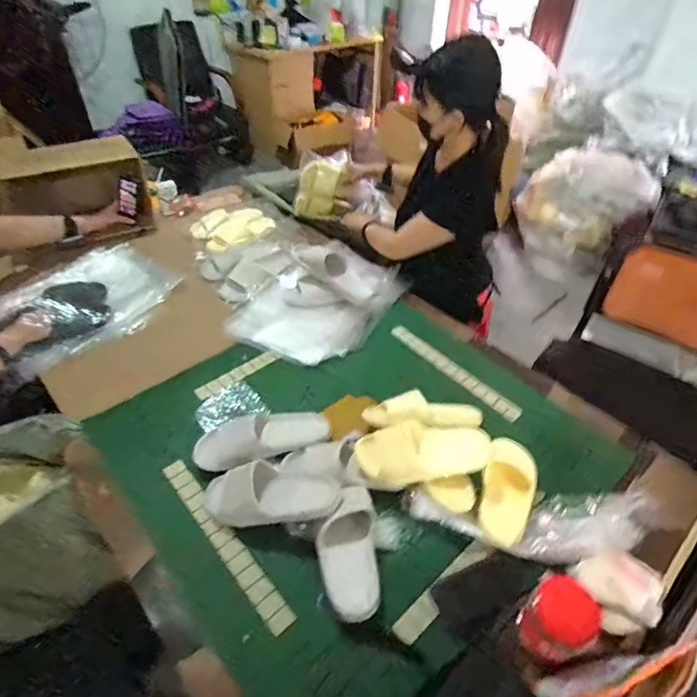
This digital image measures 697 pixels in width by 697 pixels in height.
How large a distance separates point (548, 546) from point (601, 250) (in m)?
1.959

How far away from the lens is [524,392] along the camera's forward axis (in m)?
1.236

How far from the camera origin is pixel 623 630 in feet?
2.429

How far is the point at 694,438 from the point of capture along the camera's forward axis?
4.598ft

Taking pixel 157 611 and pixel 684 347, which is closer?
pixel 157 611

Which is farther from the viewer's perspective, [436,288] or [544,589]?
[436,288]

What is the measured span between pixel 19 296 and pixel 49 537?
24.29 inches

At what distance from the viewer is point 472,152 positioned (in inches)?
49.22

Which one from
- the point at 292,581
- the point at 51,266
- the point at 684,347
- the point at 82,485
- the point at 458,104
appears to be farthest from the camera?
the point at 684,347

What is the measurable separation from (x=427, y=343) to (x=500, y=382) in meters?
0.216

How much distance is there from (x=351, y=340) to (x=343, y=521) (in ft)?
1.690

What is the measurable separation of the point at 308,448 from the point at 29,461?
664 millimetres

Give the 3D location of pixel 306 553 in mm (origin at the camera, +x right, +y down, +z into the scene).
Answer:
(-72, 355, 824)

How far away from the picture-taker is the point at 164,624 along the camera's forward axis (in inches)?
29.57

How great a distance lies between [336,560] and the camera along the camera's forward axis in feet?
2.628

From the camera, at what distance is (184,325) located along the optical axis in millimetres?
1600

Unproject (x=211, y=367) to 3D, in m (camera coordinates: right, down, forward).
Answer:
(-0.333, 0.045, 1.156)

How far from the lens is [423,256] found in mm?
1360

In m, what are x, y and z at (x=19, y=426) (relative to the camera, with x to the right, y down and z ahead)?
(-0.721, 0.171, 1.043)

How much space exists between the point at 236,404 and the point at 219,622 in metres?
0.445

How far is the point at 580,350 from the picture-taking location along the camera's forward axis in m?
1.571

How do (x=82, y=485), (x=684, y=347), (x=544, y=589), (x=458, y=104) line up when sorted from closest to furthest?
(x=544, y=589) < (x=82, y=485) < (x=458, y=104) < (x=684, y=347)

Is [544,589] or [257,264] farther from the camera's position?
[257,264]
